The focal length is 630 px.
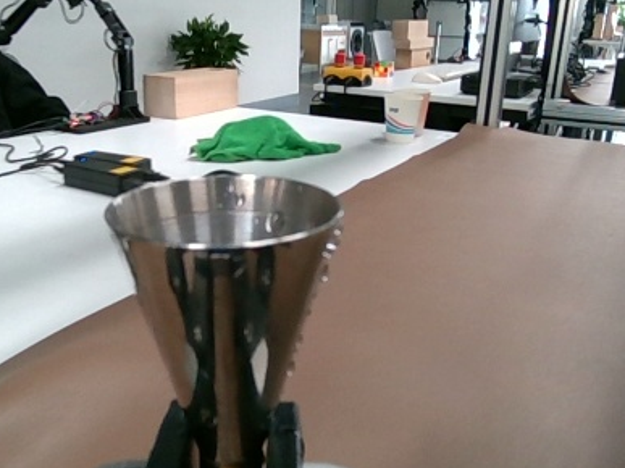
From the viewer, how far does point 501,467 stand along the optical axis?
0.326 metres

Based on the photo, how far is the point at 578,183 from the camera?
89.4 cm

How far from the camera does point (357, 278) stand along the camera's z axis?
0.544 m

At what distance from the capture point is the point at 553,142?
116.3 centimetres

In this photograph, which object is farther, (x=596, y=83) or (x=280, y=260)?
(x=596, y=83)

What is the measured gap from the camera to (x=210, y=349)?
4.85 inches

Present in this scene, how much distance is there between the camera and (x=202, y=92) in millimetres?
1408

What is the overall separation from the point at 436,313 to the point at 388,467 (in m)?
0.185

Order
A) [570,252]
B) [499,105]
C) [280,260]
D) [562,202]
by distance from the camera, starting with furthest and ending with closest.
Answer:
[499,105] > [562,202] > [570,252] > [280,260]

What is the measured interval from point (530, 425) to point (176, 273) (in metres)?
0.305

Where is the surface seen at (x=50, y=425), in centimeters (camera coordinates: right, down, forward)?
(-14.3, 10.4, 33.3)

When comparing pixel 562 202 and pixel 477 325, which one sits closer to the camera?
pixel 477 325

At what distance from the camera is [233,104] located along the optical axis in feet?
4.945

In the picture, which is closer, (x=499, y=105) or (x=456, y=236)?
(x=456, y=236)

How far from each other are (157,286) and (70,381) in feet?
0.969

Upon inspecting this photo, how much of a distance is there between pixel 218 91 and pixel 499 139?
0.651 metres

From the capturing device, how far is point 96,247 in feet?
1.990

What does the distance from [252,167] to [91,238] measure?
1.186 feet

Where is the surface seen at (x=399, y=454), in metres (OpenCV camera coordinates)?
(0.045, 0.115, 0.331)

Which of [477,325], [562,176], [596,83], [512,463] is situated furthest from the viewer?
[596,83]

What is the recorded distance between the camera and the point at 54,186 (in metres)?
0.815

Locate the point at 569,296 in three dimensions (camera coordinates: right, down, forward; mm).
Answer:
(210, 51, 528)

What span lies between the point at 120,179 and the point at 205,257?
705 mm
